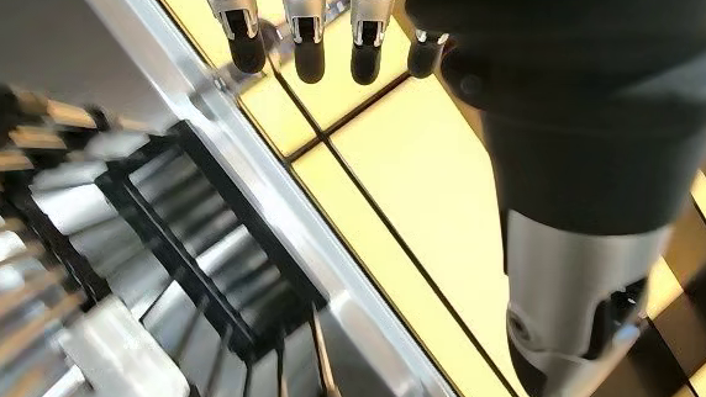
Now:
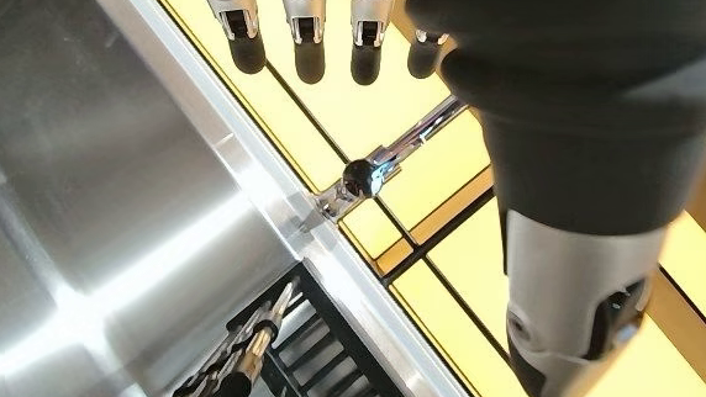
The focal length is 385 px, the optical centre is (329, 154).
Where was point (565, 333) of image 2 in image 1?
on the gripper
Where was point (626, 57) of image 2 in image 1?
on the gripper
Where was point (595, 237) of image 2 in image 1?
on the gripper
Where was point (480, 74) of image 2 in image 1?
on the gripper
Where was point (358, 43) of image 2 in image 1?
on the gripper
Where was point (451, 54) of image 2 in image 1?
on the gripper
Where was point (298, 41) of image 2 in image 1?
on the gripper
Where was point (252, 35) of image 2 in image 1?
on the gripper
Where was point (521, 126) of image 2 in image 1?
on the gripper
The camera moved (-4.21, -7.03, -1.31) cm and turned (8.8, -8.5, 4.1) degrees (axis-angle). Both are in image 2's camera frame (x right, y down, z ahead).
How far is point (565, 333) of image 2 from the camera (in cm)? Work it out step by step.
Match in image 1: it moves with the camera, so can't triangulate
Depth by eye ≈ 8.6 cm
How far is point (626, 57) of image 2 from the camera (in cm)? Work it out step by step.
Match in image 1: it moves with the camera, so can't triangulate
Depth by eye ≈ 4.3 cm
